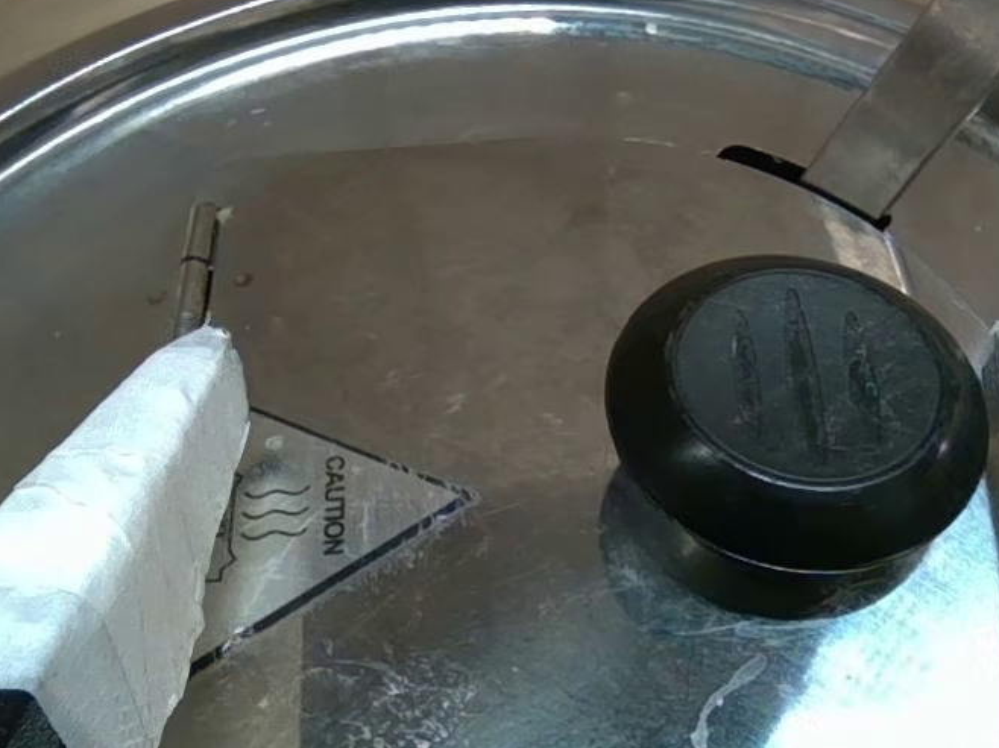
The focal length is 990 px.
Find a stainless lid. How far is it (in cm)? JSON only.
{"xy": [500, 219], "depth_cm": 15.6}
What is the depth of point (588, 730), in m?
0.111
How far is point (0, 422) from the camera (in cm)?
13.1
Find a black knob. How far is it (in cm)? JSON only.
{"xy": [797, 424], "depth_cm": 10.8}
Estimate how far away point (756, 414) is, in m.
0.108
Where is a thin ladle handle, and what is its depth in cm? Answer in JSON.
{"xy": [973, 23], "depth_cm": 14.0}
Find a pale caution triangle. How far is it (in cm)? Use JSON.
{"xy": [333, 531], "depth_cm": 12.5}
